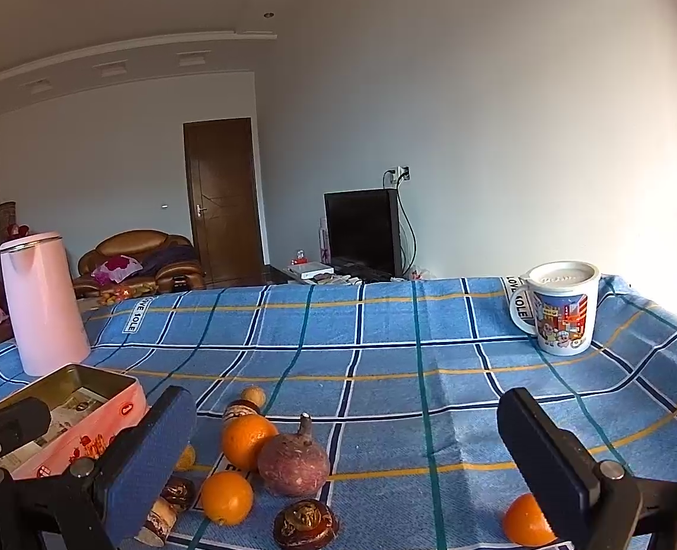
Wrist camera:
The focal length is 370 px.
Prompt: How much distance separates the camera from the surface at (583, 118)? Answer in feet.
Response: Around 2.9 feet.

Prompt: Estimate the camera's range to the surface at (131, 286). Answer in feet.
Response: It's about 9.4 feet away.

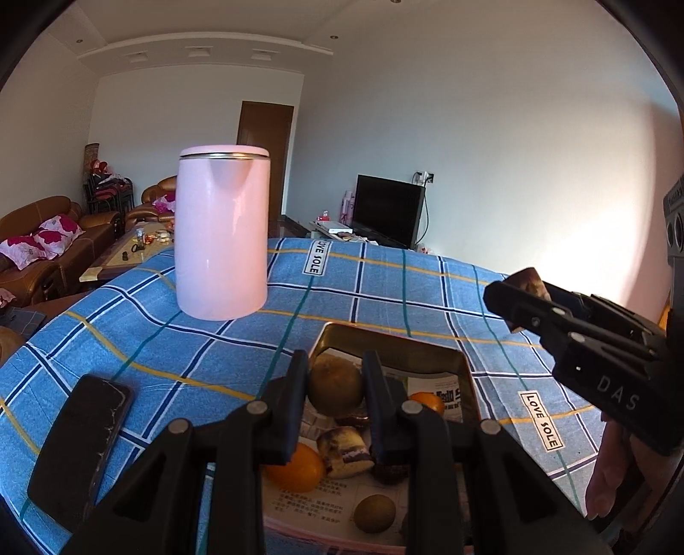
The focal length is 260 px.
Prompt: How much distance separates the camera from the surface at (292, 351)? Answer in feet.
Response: Around 0.9 feet.

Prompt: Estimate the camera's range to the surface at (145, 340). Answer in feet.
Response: It's about 0.8 feet away.

